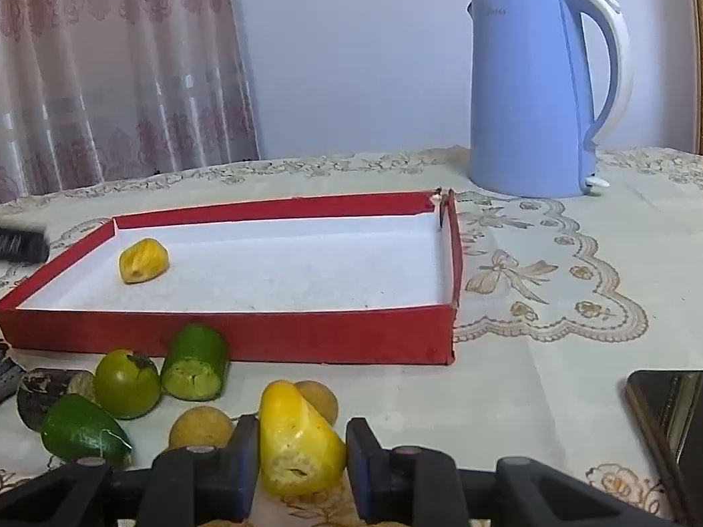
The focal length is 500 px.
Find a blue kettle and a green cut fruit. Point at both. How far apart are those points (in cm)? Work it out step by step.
Blue kettle: at (537, 127), depth ≈ 45.5 cm
Green cut fruit: at (196, 363), depth ≈ 24.1 cm
Difference across the image ≈ 36.6 cm
Depth difference = 45.5 - 24.1 = 21.4 cm
Straight-line distance = √(difference across the image² + depth difference²) = √(36.6² + 21.4²) = 42.4 cm
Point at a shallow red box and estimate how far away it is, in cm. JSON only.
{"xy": [311, 278], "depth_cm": 36.1}
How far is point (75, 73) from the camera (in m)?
1.025
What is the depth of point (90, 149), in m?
1.110
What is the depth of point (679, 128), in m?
0.777
